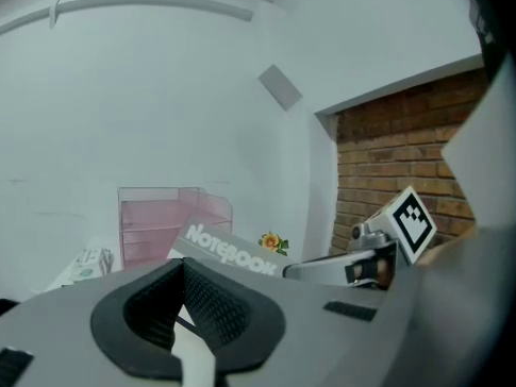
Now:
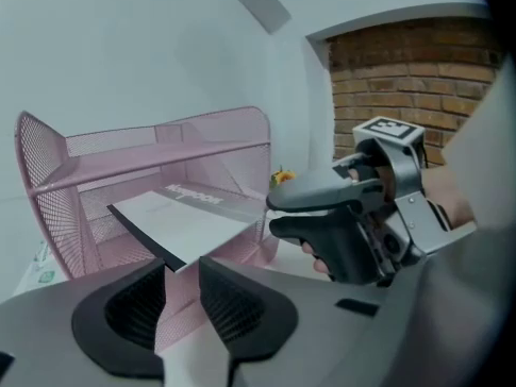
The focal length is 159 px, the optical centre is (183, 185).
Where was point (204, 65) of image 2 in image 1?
[224, 142]
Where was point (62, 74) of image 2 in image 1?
[121, 139]
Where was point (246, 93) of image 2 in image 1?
[257, 164]
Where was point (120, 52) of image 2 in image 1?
[164, 129]
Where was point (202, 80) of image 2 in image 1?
[221, 154]
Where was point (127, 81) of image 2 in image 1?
[165, 151]
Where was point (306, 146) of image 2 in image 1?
[306, 212]
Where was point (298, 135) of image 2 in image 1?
[300, 202]
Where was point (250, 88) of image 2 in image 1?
[261, 160]
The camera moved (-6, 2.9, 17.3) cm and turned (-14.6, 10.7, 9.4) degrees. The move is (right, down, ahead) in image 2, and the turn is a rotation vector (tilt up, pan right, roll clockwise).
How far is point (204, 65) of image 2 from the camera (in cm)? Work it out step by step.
In image 1: (224, 142)
Lens distortion: too large to triangulate
Depth by eye: about 47.3 cm
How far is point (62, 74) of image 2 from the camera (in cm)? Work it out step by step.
In image 1: (121, 139)
Lens distortion: too large to triangulate
Depth by eye: about 33.7 cm
